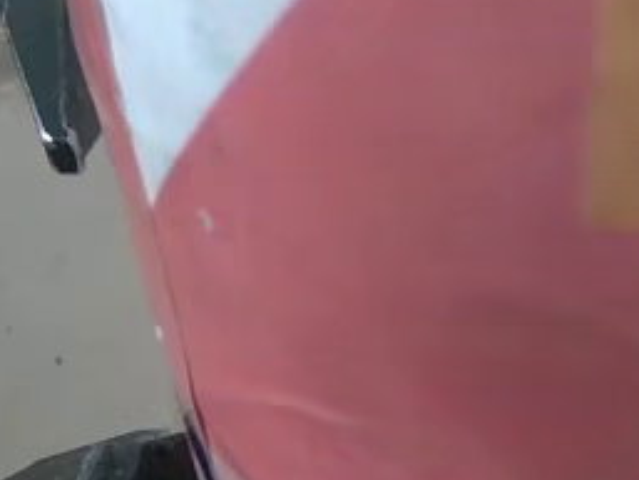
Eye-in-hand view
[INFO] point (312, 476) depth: 6 centimeters.
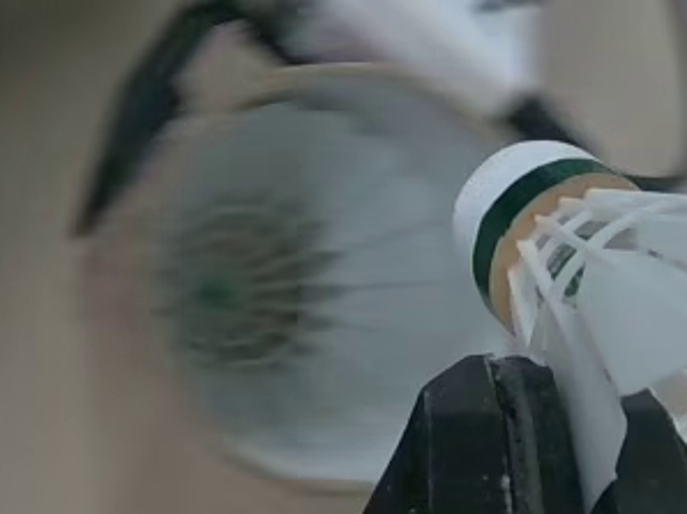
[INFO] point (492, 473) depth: 7 centimeters.
